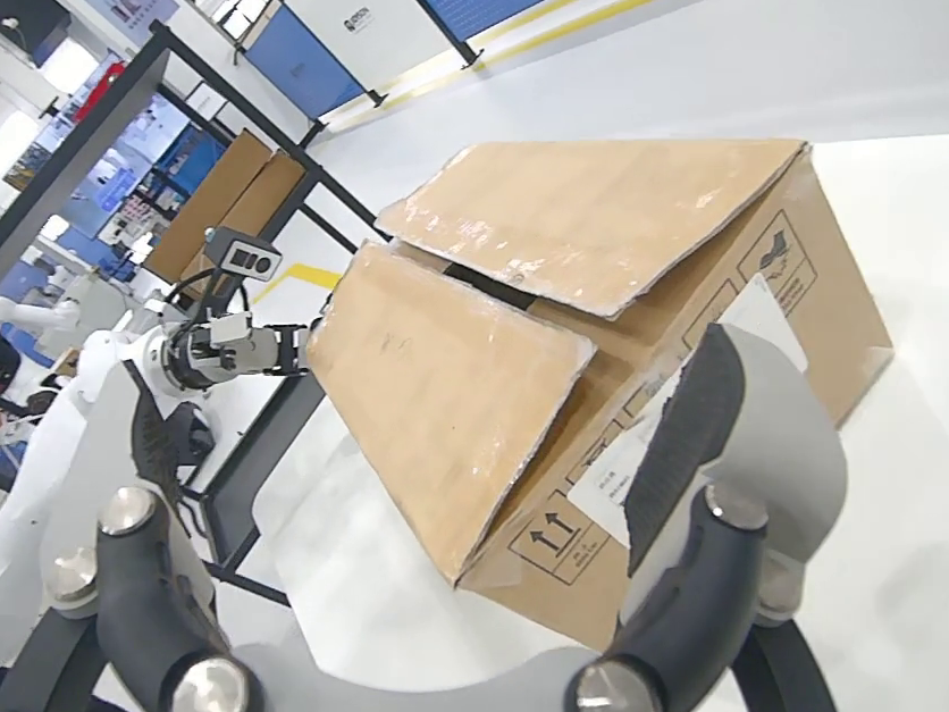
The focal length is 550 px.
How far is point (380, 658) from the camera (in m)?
0.44
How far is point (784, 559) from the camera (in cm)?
7.2
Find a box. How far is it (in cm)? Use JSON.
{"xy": [545, 285], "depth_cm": 27.1}
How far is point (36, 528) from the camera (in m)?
0.49
